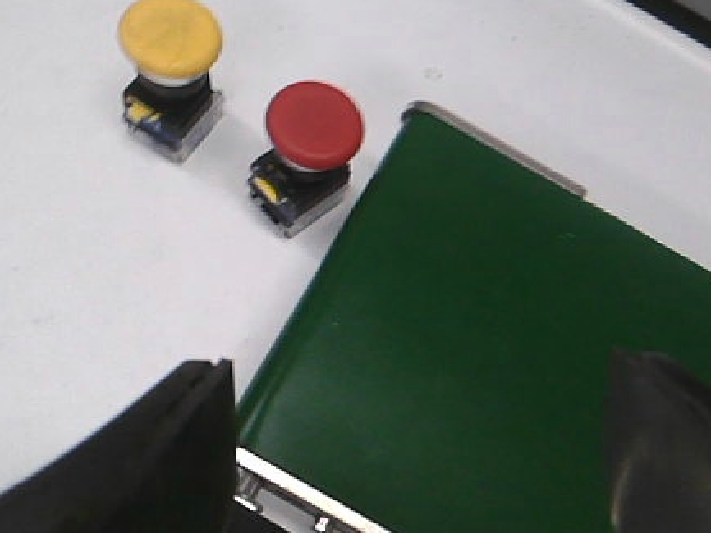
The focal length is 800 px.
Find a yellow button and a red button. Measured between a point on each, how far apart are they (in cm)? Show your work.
Yellow button: at (168, 33), depth ~ 30.9 cm
Red button: at (314, 123), depth ~ 30.9 cm
Gap in the image plane ~ 6.5 cm
Depth gap = 30.9 - 30.9 = 0.0 cm
Total distance = sqrt(gap in the image plane**2 + depth gap**2) = sqrt(6.5**2 + 0.0**2) = 6.5 cm
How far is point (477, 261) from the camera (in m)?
0.309
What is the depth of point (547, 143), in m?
0.420
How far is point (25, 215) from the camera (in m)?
0.341
